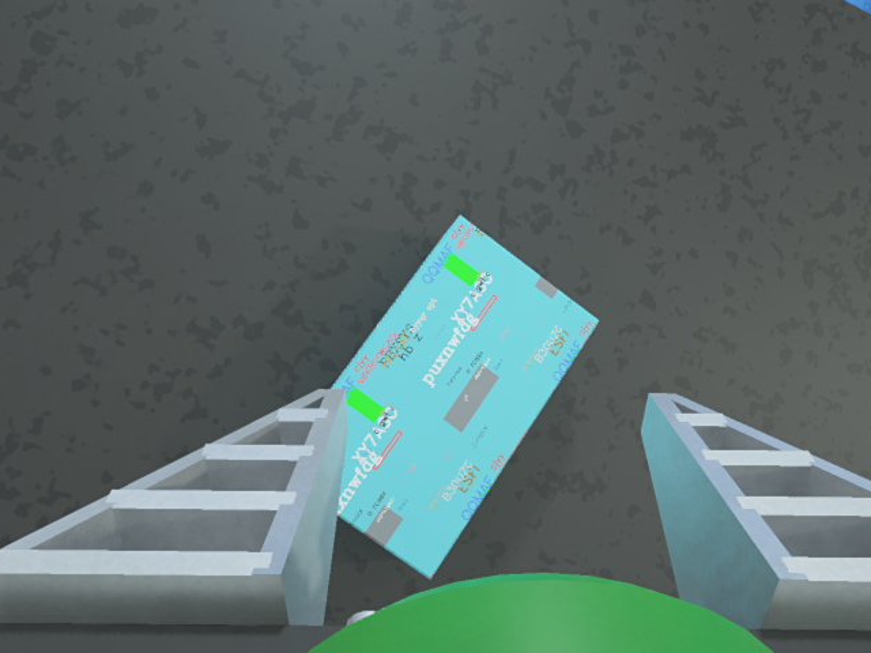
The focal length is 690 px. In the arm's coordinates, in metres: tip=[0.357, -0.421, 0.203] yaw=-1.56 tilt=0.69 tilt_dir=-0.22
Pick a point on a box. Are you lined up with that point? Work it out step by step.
Box: pixel (449, 392)
Going straight down, the gripper lands at: (408, 409)
Gap right in the picture ≈ 0.014 m
Gap up in the picture ≈ 0.006 m
Picture right, in the arm's axes = (cos(yaw), sin(yaw)) = (cos(-1.56), sin(-1.56)) = (0.011, -1.000)
Picture up, in the arm's axes = (-sin(yaw), cos(yaw)) = (1.000, 0.011)
Move = gap right × picture right + gap up × picture up = 0.014 × (0.011, -1.000) + 0.006 × (1.000, 0.011) = (0.006, -0.014) m
New position = tip + move = (0.357, -0.421) + (0.006, -0.014) = (0.363, -0.435) m
Distance to move = √(0.006² + (-0.014)²) = 0.015 m
Lined up (within 0.02 m)? 0.015 < 0.02, so yes
